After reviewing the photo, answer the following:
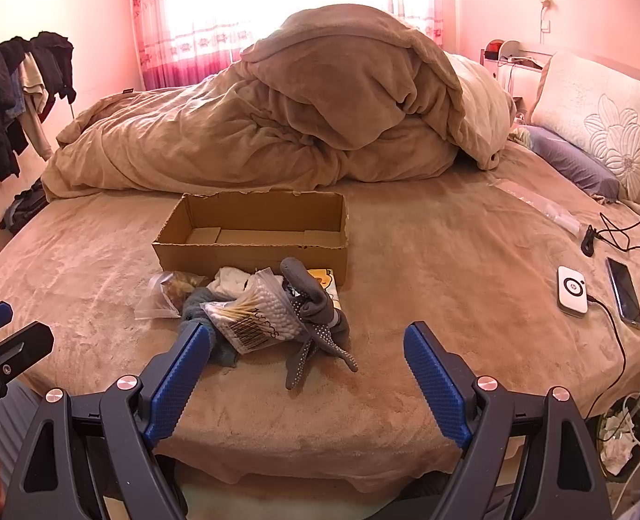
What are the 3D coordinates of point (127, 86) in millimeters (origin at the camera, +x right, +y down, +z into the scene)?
(-1924, -1725, 1995)

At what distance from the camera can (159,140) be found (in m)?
0.524

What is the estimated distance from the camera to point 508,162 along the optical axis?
735 mm

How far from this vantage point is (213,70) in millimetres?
2201

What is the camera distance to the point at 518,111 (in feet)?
3.599

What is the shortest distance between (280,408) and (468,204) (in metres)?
0.508

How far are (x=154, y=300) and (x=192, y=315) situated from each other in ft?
0.178

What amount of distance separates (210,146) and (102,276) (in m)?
0.318

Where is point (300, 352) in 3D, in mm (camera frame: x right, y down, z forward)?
(-19, 92, 272)

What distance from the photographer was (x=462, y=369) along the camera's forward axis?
0.285 ft

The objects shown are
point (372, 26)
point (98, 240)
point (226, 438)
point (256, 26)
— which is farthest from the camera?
point (256, 26)

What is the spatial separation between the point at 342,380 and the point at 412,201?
1.267ft

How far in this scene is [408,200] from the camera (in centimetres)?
53.8

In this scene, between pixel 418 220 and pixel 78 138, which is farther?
pixel 78 138

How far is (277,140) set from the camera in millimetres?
537

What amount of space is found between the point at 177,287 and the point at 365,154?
0.441 m

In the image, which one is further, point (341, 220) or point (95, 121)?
point (95, 121)

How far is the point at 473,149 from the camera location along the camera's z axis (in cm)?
56.1

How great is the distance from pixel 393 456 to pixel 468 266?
282 millimetres

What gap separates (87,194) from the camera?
0.614m

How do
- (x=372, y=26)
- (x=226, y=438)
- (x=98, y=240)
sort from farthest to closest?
(x=98, y=240)
(x=372, y=26)
(x=226, y=438)

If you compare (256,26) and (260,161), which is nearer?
(260,161)

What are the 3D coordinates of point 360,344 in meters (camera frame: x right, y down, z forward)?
(0.045, 0.092, 0.302)
